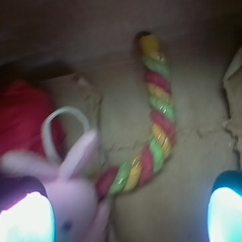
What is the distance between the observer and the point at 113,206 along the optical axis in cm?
15.8

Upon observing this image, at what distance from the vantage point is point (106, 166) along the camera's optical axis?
0.165m

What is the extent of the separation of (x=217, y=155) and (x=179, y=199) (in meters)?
0.045

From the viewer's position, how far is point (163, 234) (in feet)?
0.510

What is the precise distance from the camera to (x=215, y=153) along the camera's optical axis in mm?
168

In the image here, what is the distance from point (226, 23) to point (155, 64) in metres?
0.073

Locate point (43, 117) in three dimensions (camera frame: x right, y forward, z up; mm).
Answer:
(-56, 160, 3)

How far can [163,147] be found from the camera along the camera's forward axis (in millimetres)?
159

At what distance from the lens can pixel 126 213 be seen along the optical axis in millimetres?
158

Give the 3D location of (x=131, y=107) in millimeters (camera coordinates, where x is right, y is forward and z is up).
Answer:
(9, 174, 10)

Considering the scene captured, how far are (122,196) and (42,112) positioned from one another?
0.084 m

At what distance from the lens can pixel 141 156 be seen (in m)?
0.163

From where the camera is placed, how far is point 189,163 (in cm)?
16.6

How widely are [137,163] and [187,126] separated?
0.050 meters

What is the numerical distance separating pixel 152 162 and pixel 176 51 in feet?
0.300

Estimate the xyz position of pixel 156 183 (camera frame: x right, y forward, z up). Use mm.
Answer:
(26, 162, -46)

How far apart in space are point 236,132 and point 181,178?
0.191ft

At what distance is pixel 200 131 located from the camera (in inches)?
6.77
